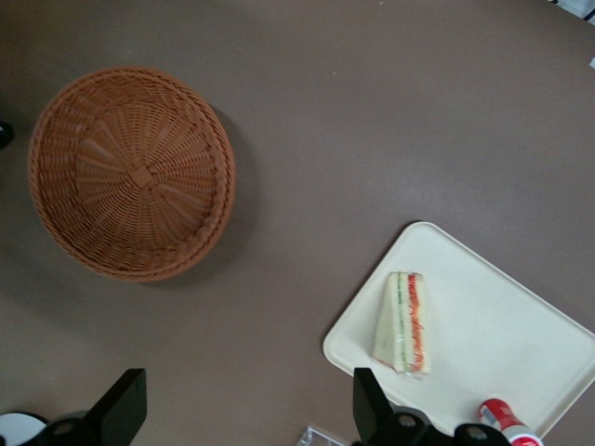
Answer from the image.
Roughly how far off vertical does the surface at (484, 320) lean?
90 degrees
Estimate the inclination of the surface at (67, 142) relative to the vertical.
37 degrees
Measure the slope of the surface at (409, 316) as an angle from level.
47 degrees
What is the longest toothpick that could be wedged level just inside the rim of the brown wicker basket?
27 centimeters
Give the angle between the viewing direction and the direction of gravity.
8 degrees
